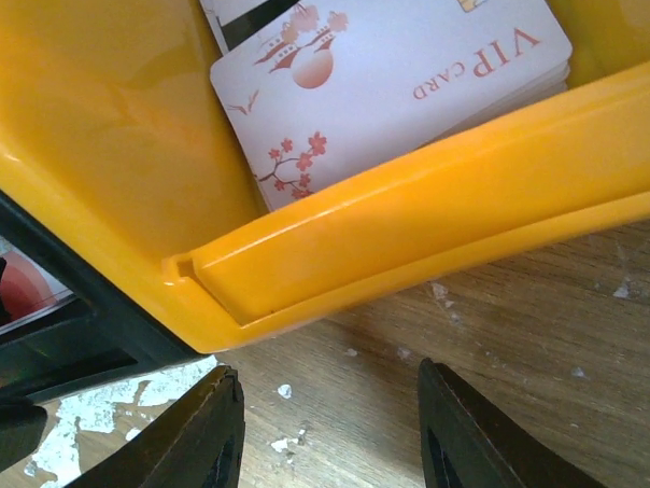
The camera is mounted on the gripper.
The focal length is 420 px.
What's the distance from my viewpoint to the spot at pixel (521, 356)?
10.3 centimetres
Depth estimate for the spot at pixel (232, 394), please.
9.3 centimetres
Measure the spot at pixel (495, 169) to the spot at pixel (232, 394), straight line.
7.1 centimetres
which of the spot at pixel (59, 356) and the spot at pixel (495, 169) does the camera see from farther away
the spot at pixel (59, 356)
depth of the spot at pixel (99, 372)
10.5 centimetres
